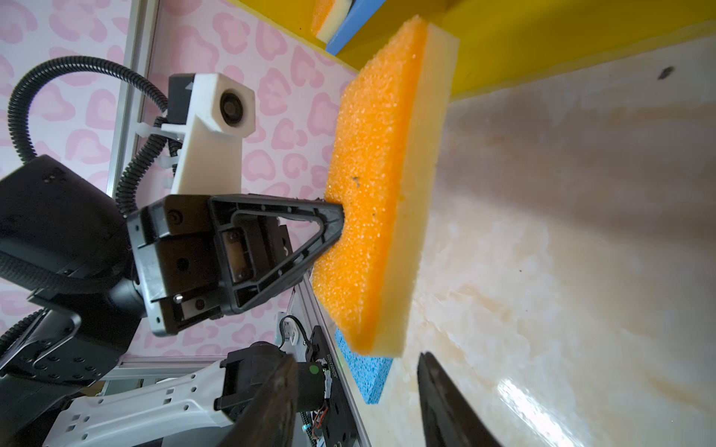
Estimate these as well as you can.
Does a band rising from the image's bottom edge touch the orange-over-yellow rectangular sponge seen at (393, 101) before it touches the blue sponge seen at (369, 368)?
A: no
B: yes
A
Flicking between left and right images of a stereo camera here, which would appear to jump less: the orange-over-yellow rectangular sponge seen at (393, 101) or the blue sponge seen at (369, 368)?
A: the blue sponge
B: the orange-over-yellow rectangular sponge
A
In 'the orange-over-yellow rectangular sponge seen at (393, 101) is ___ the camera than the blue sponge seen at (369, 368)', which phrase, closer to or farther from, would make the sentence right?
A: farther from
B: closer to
B
